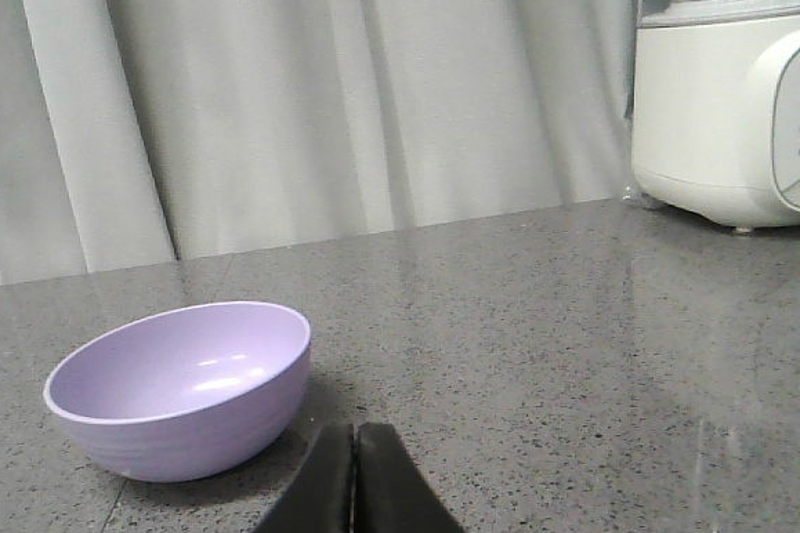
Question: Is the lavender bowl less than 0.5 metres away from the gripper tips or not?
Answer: Yep

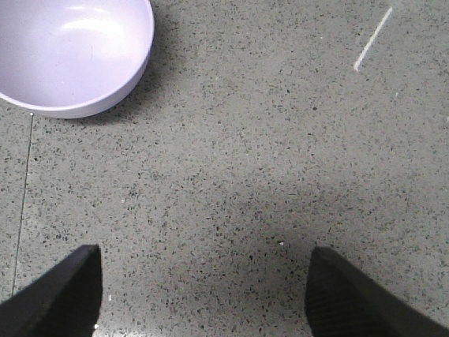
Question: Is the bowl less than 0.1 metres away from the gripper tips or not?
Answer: Nope

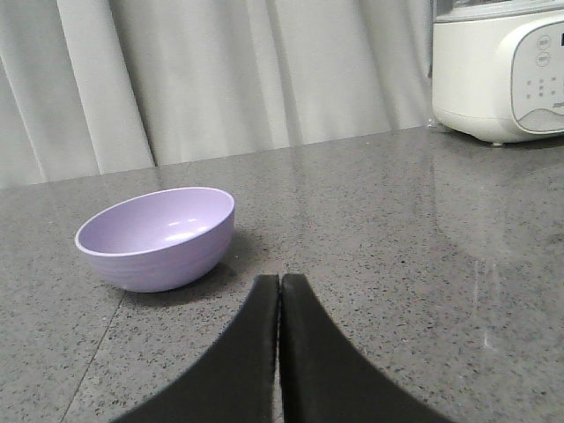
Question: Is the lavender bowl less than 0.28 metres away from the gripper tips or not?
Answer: Yep

